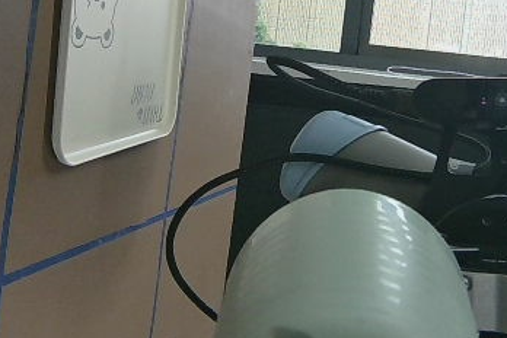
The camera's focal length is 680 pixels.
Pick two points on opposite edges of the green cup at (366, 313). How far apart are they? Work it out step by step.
Actual size: about 5.5 cm
Opposite edges: (219, 313), (472, 313)
Size in the image = 472 - 219 = 253 px
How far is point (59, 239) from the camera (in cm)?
68.8
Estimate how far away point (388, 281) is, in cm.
13.8
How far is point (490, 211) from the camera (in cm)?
30.0
